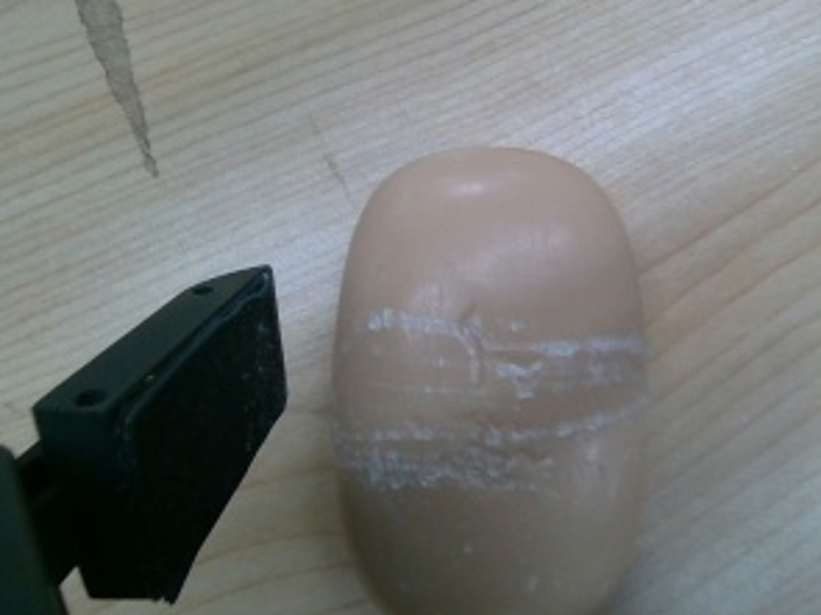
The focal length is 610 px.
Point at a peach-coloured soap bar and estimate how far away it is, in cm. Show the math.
Pixel: (491, 393)
Endpoints: (335, 381), (644, 381)
Apparent size = 644 - 335 = 309 px
Actual size: about 5.5 cm
Distance = focal length * actual size / apparent size = 610 * 5.5 / 309 = 10.9 cm
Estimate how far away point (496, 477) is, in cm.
10.1
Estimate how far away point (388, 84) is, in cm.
13.1
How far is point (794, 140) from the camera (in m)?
0.133
